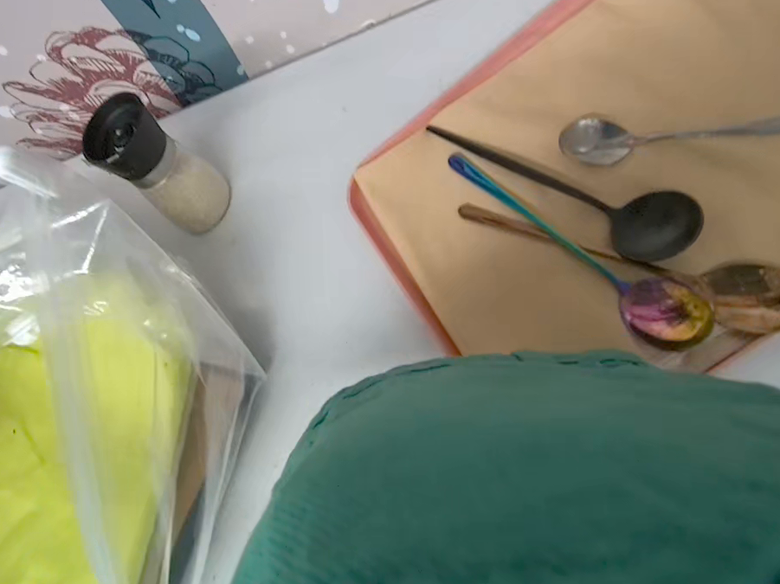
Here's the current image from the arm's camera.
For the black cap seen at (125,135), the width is 0.069 m.
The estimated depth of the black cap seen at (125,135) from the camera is 0.467 m.
